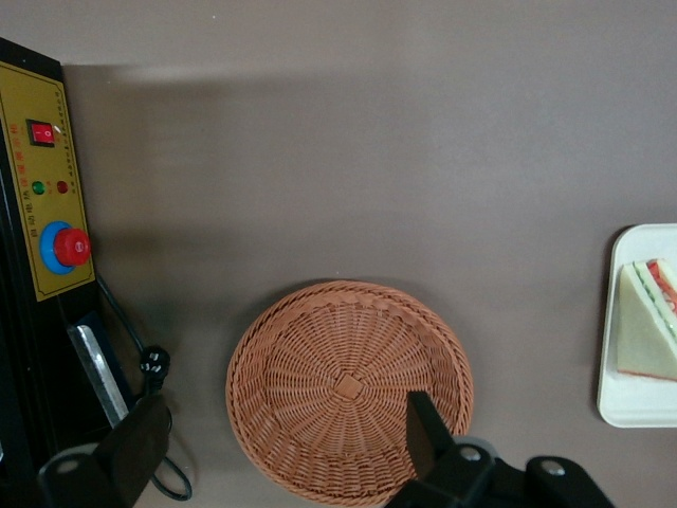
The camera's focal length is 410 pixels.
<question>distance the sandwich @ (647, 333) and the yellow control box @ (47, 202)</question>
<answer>0.675 m</answer>
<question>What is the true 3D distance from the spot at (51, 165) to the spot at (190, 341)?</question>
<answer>0.256 m</answer>
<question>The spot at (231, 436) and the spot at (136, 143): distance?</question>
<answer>0.399 m</answer>
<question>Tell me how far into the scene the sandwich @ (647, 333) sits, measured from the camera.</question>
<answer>0.465 m</answer>
